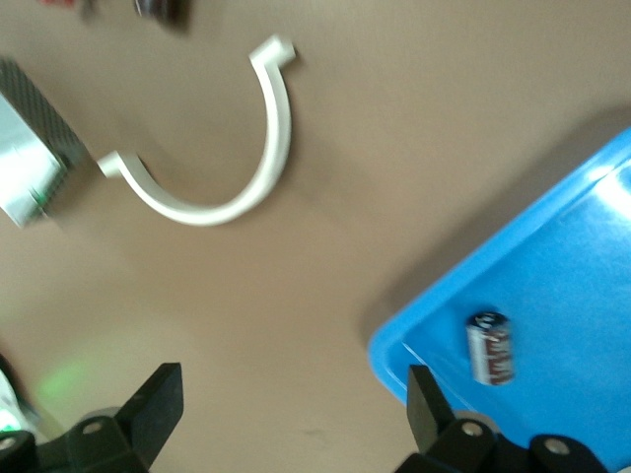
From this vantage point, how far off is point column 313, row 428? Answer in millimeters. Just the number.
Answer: 384
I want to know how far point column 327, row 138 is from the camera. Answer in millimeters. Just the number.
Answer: 290
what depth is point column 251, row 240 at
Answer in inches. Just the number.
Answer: 13.3
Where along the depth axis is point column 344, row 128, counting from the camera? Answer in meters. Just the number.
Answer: 0.284
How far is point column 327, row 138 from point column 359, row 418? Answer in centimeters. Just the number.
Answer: 26.0
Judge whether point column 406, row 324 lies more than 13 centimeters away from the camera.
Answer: yes
